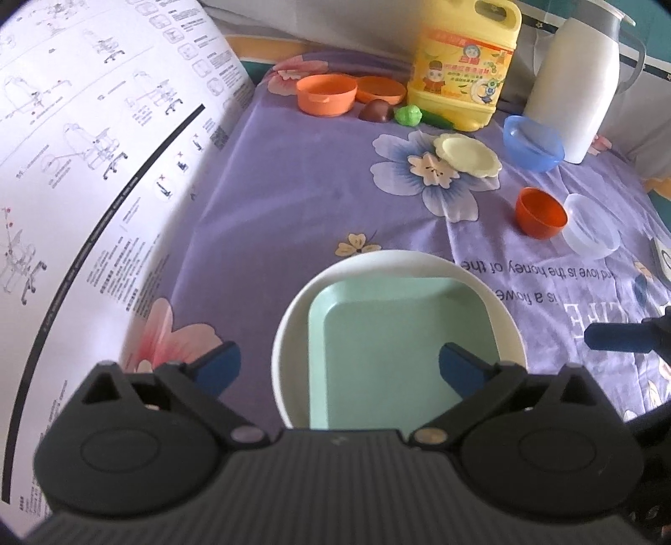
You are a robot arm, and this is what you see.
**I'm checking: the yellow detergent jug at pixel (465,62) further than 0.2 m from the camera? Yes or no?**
yes

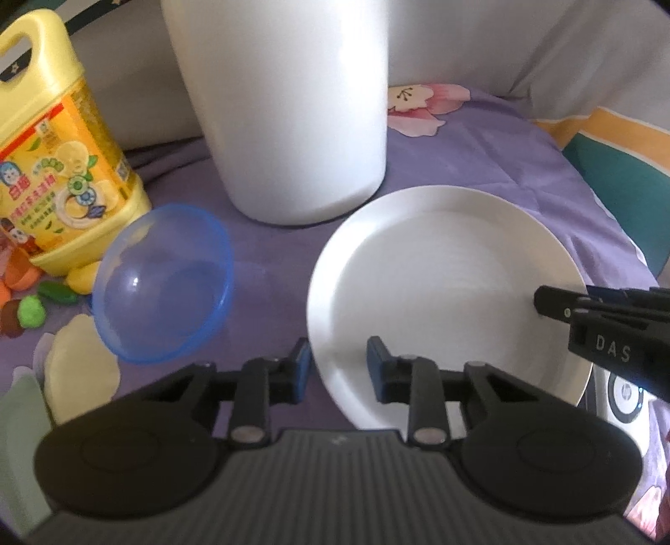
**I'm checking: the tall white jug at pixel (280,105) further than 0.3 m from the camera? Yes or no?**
no

